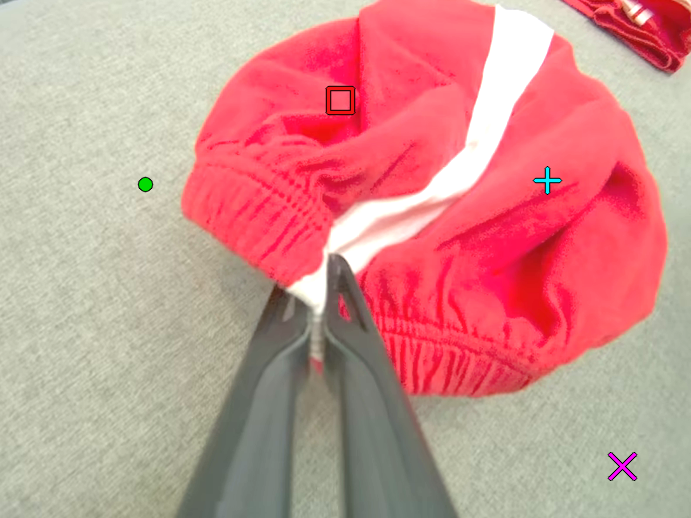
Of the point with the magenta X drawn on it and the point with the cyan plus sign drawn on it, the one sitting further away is the point with the magenta X drawn on it.
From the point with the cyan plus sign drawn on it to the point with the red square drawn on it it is 7.4 centimeters.
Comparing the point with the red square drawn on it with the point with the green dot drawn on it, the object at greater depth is the point with the green dot drawn on it.
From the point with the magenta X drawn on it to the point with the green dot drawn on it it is 24.0 centimeters.
